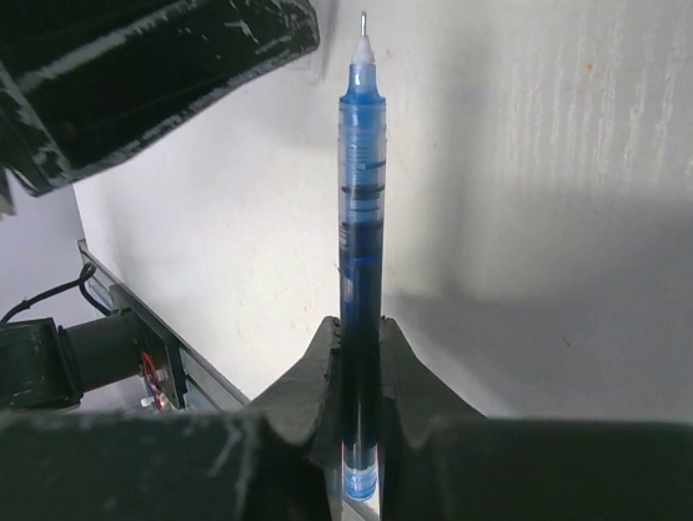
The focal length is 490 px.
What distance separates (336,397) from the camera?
0.09 m

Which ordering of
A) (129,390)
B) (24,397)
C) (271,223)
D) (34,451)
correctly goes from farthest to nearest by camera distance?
(129,390) > (24,397) > (271,223) > (34,451)

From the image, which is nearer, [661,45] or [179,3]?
[661,45]

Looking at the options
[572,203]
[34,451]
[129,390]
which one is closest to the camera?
[34,451]

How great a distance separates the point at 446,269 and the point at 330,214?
0.181 ft

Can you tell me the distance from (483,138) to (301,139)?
8.1 centimetres

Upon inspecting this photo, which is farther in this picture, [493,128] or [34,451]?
[493,128]

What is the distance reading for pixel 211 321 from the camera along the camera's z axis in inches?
12.08

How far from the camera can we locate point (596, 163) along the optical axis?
0.309 feet

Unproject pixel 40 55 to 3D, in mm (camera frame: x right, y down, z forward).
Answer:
(-63, -42, 103)

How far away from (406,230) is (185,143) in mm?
176

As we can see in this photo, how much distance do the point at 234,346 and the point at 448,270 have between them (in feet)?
0.61

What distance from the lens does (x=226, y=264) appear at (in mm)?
265

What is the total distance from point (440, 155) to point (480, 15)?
0.110 ft

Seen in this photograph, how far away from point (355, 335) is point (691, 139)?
0.08 m

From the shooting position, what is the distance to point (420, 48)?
124 mm

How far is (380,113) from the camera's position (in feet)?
0.31

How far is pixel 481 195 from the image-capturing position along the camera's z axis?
11.9cm

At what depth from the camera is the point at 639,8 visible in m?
0.08

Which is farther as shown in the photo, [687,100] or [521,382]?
[521,382]

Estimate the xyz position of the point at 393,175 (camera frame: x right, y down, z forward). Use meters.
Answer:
(0.014, -0.025, 0.142)

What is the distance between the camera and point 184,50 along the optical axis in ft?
0.40

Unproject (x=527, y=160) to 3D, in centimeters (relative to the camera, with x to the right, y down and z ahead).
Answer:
(4.0, -2.2, 10.6)
